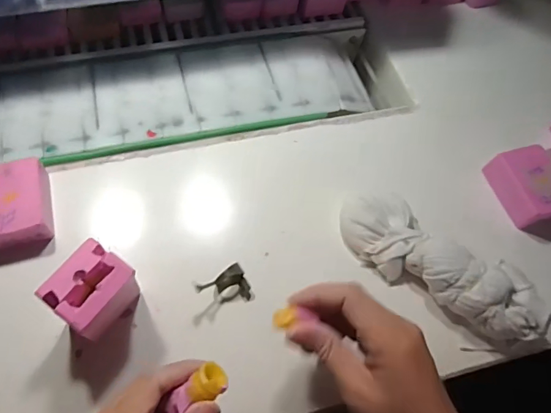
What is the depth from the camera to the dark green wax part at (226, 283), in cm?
36.5
